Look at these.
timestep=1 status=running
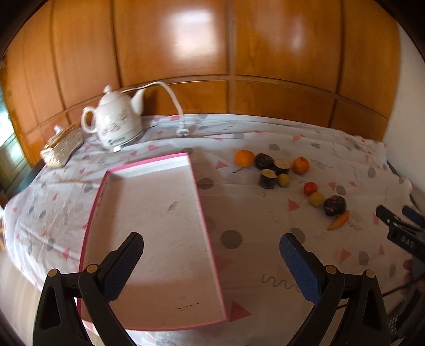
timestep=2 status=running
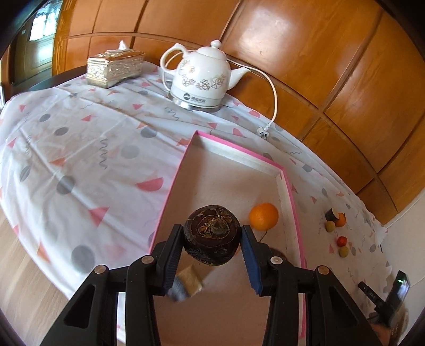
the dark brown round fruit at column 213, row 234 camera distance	105 millimeters.
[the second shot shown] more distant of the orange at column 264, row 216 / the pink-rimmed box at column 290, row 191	The pink-rimmed box.
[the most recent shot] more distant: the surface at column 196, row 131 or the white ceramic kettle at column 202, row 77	The white ceramic kettle at column 202, row 77.
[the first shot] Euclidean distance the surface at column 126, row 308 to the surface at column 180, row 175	251 millimeters.
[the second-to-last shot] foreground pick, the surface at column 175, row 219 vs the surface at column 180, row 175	The surface at column 175, row 219.
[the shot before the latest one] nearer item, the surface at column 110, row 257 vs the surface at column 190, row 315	The surface at column 110, row 257.
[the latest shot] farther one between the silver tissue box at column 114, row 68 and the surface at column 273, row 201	The silver tissue box at column 114, row 68.
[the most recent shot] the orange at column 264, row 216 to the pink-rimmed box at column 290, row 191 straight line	98 millimeters.
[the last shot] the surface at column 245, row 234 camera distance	101 millimeters.
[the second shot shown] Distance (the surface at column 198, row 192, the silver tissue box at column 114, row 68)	435 millimeters.
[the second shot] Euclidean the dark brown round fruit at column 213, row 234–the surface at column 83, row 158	221 millimeters.
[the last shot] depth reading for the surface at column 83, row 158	188 millimeters.
